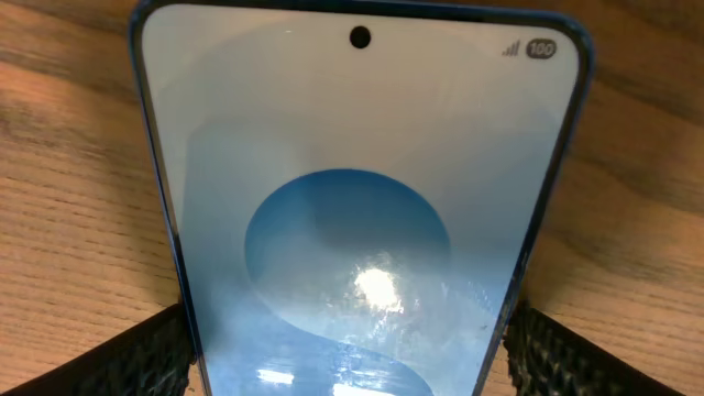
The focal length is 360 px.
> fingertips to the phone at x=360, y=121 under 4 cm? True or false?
False
